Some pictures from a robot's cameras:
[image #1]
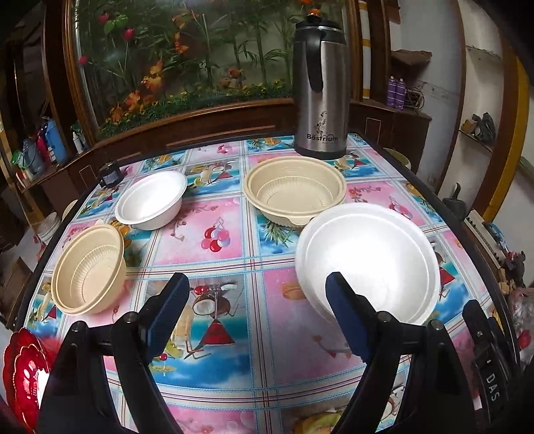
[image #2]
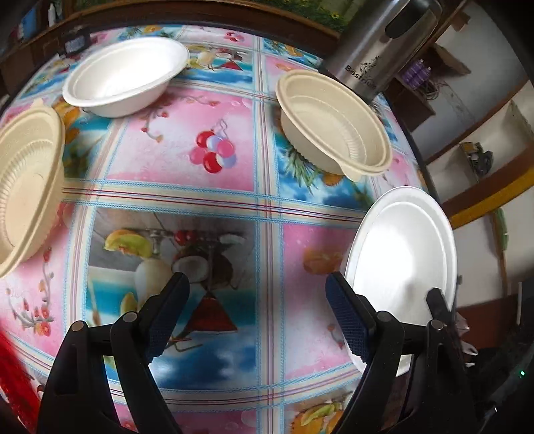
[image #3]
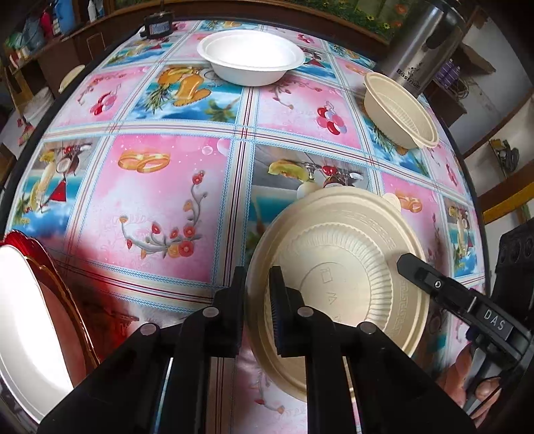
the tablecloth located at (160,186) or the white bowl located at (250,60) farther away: the white bowl
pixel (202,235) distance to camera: 0.148 m
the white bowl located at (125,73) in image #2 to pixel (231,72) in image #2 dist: 0.136 m
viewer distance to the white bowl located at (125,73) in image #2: 0.154 m
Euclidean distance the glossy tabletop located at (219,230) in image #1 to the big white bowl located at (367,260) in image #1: 0.196 m
